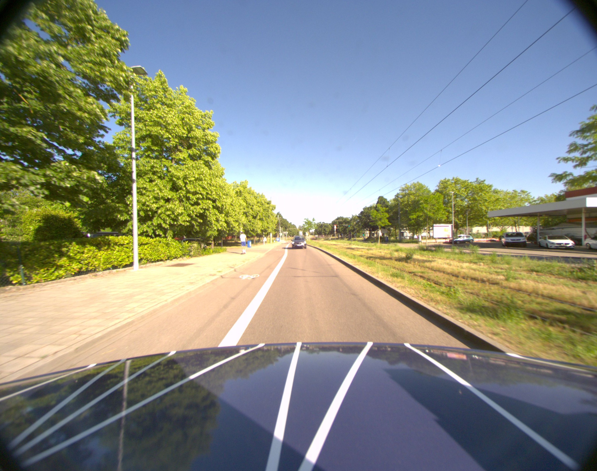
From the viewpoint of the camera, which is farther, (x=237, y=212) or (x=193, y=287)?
(x=237, y=212)

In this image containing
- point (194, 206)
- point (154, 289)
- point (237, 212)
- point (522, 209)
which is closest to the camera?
point (154, 289)

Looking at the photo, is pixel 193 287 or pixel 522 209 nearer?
pixel 193 287

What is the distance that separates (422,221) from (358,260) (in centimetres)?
4144

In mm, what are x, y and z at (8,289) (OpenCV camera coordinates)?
(-8591, 1514, 6186)

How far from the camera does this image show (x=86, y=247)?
24.5 ft

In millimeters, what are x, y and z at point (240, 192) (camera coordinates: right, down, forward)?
(-7962, -6070, 28161)

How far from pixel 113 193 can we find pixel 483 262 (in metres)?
19.2

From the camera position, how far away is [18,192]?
455 cm

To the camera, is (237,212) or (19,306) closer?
(19,306)

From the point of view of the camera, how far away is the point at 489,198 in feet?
129

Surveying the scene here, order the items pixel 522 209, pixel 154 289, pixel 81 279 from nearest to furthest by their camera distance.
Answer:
pixel 154 289 < pixel 81 279 < pixel 522 209

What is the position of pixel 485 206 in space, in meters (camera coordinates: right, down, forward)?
(35.39, -6.03, 39.98)

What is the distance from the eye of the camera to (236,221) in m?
19.8

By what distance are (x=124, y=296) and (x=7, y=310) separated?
1.93 m

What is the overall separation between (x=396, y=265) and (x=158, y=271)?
11.5 meters

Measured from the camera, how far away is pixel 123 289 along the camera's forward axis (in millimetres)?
6412

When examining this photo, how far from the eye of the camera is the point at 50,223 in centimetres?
1492

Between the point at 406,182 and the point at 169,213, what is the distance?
5535 centimetres

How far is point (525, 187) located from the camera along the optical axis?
6600 centimetres

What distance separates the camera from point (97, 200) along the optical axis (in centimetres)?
922

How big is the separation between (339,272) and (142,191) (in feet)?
33.5

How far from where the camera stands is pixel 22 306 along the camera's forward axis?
15.6ft
